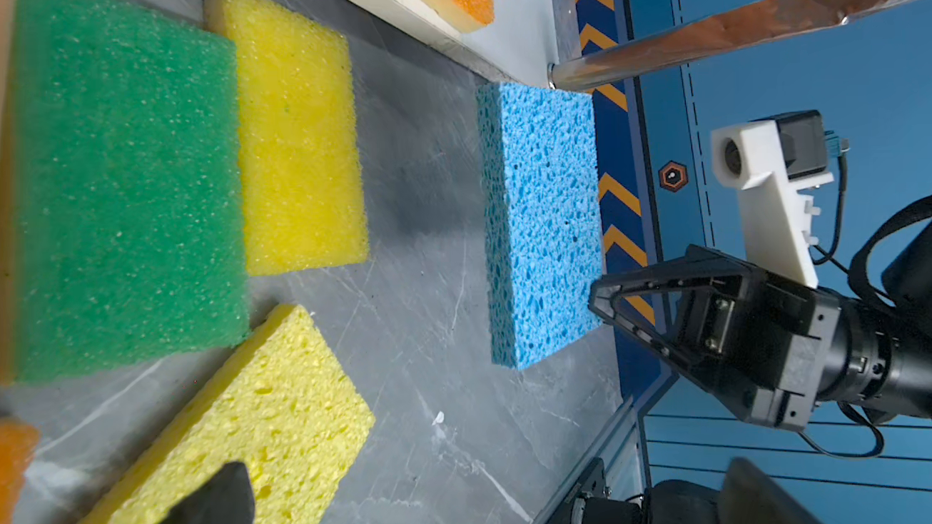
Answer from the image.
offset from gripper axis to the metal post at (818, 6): right: 22.8 cm, up: 6.0 cm
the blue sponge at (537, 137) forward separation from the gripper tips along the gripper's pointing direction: 15.7 cm
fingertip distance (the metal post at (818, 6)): 37.1 cm
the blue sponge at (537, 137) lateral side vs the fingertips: right
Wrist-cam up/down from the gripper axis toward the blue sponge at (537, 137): up
